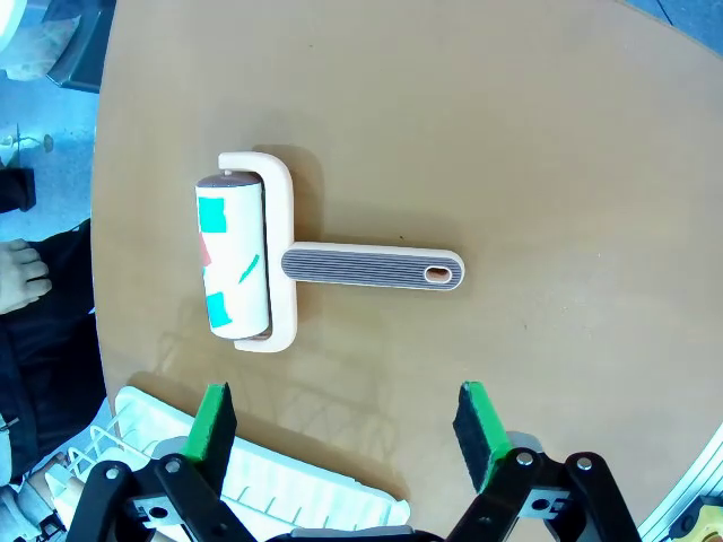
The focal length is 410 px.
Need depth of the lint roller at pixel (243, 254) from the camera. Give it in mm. 238
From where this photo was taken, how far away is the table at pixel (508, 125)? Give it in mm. 216
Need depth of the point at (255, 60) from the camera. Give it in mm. 235
